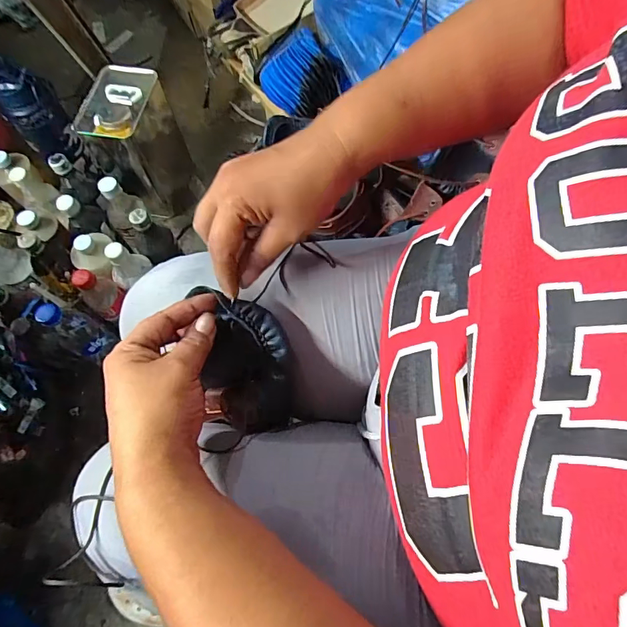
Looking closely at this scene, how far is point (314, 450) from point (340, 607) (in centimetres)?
12.2

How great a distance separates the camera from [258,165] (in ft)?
0.912

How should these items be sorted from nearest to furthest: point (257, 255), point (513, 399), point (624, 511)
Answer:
point (624, 511) → point (513, 399) → point (257, 255)

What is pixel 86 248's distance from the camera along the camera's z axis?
72.1 cm

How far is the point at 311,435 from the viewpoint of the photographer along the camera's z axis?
1.152 ft

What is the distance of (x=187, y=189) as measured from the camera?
92.7 cm

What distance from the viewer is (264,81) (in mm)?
733

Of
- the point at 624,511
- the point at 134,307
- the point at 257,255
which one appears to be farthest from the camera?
the point at 134,307

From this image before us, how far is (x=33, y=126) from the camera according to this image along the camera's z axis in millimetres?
746

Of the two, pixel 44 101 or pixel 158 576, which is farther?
pixel 44 101

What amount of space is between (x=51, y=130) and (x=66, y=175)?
80 millimetres

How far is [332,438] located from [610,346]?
0.236 metres

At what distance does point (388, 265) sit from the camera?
1.152 feet

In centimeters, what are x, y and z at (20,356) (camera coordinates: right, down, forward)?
(-49.4, 7.2, 72.7)

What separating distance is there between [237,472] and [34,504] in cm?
58.0

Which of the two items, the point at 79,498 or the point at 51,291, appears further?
the point at 51,291

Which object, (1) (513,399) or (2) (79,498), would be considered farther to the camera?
(2) (79,498)

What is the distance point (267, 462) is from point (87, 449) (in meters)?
0.587

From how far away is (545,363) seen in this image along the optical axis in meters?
0.158

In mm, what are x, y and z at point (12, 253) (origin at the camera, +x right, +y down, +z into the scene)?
(-509, -102, 729)

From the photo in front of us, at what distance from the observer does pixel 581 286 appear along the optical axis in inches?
6.16

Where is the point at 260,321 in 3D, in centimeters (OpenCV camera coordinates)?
(-4.0, 0.6, 32.4)

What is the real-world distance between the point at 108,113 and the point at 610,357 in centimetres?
81.3
